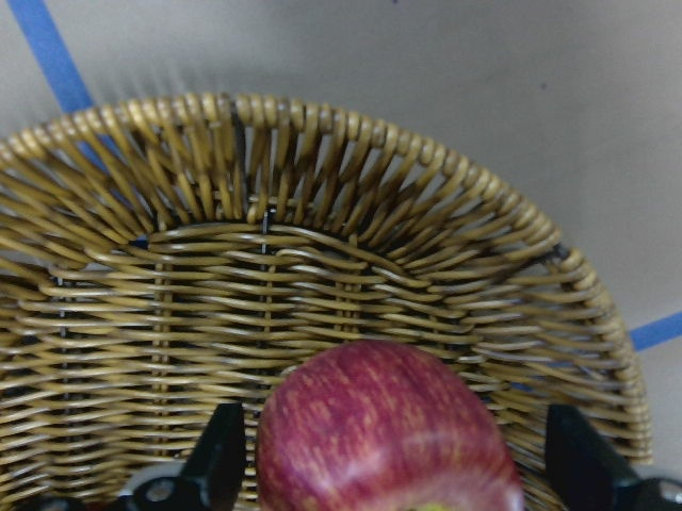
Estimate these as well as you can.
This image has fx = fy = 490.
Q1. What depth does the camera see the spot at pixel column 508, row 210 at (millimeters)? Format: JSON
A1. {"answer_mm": 138}

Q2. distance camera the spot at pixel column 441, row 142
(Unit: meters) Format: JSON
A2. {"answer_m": 0.162}

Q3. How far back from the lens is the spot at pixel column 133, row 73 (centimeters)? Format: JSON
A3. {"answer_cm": 14.7}

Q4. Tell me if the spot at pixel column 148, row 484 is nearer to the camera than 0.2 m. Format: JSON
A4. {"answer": true}

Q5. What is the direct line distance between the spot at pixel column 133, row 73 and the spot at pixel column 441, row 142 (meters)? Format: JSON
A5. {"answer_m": 0.097}

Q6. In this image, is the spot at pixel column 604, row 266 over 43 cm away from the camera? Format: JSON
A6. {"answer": false}

